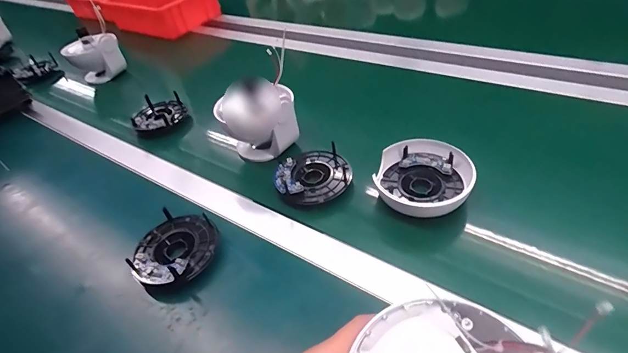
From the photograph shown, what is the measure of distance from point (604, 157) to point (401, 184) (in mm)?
867

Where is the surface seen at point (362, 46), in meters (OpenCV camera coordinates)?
(0.106, -0.287, 0.832)

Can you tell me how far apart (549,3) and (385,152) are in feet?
3.36

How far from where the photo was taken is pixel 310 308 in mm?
401

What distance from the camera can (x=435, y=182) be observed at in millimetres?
463

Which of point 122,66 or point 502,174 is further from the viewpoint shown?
point 502,174

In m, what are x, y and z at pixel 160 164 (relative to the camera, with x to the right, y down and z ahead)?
(-0.281, -0.023, 0.686)

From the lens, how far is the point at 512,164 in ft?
3.63

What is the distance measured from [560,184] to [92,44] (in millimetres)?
1254

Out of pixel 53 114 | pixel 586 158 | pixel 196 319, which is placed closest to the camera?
pixel 196 319

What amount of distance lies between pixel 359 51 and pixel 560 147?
0.66m

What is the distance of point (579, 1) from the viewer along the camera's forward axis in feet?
3.49

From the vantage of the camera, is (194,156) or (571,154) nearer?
(194,156)

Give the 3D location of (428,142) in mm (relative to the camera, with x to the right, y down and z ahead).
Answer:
(148, -44, 485)

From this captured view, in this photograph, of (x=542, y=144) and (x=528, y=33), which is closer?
(x=542, y=144)

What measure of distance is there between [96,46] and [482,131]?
1.01m

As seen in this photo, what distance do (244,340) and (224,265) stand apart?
0.287ft

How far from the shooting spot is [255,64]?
37.40 inches

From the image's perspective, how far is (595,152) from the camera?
1.03 metres

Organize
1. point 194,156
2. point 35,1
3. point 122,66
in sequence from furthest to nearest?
point 35,1 → point 122,66 → point 194,156

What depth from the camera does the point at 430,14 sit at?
1.37 metres

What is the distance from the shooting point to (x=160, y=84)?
0.91 meters

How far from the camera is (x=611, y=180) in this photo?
1.03 meters
